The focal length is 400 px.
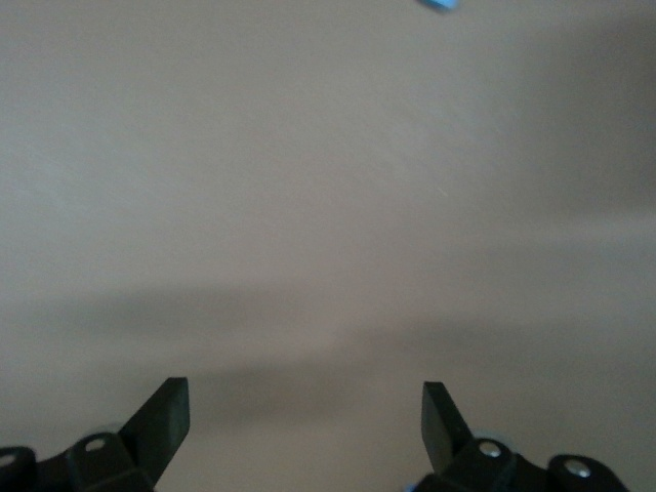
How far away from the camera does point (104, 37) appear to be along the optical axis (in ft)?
0.85

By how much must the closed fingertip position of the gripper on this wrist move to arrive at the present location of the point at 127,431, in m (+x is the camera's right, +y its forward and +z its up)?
(-0.049, -0.049, 0.009)

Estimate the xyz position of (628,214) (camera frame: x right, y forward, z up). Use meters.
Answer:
(0.206, 0.272, 0.025)

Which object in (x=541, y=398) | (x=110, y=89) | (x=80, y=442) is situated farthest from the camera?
(x=541, y=398)

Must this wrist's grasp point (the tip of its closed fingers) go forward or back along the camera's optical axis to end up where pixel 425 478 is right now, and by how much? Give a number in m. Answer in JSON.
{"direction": "back", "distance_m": 0.077}

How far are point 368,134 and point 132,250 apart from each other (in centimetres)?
18.0

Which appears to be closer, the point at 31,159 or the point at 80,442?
the point at 80,442

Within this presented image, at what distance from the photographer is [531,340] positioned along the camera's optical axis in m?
0.28

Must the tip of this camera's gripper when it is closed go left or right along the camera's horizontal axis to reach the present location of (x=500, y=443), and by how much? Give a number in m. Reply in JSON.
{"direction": "right", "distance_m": 0.055}

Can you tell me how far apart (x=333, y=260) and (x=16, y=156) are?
227 mm

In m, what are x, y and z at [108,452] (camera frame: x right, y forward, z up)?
(-0.057, 0.101, -0.052)

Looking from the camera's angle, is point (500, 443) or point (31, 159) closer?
point (500, 443)

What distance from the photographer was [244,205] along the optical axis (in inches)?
10.67

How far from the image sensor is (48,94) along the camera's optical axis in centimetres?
26.4

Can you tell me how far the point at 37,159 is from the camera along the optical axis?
0.880ft

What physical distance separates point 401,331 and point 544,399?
0.384 feet

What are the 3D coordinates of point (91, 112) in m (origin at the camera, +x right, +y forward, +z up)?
(-0.161, 0.265, 0.093)

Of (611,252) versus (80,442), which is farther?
(611,252)

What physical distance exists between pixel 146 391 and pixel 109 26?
9.88 inches

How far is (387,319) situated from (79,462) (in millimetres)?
209

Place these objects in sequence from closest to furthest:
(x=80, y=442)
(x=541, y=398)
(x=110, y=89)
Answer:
(x=80, y=442)
(x=110, y=89)
(x=541, y=398)

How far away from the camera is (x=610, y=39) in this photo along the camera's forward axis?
26.1 centimetres

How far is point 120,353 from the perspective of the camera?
28.1cm

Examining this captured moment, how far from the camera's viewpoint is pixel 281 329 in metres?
0.28

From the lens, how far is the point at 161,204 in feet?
0.89

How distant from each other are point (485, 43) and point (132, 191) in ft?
0.84

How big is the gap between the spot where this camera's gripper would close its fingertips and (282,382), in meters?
0.13
